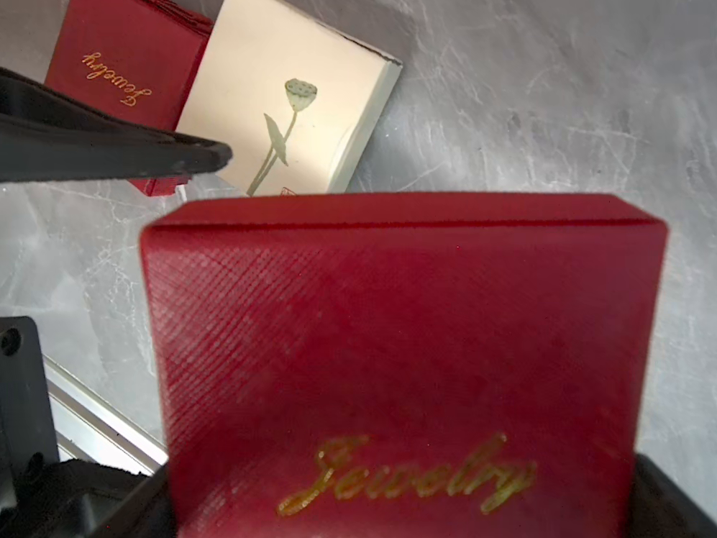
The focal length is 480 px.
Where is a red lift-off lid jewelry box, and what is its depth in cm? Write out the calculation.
Pixel: (405, 344)
Edges: (165, 420), (638, 420)
Apparent span = 638 - 165 = 473 px
Actual span ≈ 7.7 cm
Depth = focal length · actual span / apparent span = 480 · 7.7 / 473 = 7.8 cm
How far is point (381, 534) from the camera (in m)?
0.082
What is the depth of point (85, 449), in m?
0.337
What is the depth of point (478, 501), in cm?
8.1
